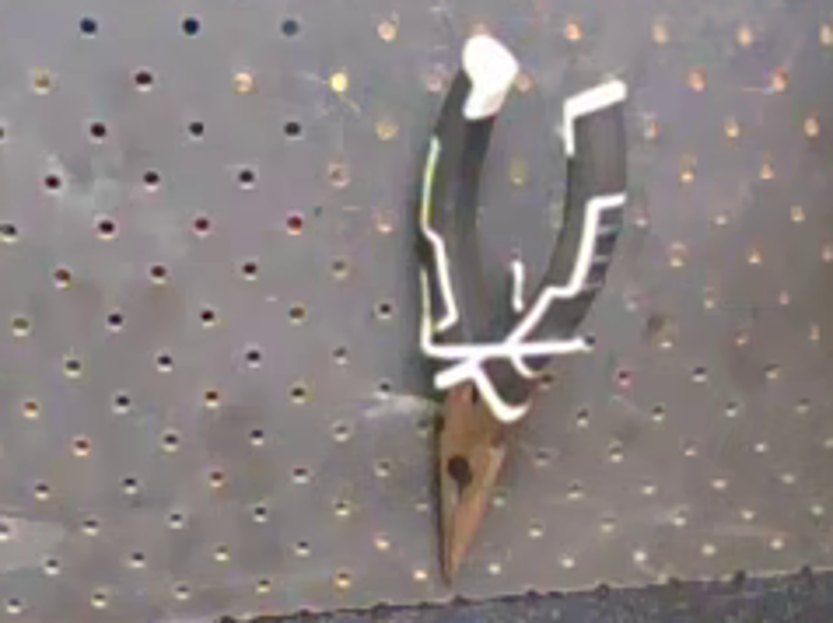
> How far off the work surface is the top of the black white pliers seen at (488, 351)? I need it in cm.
About 17.2 cm
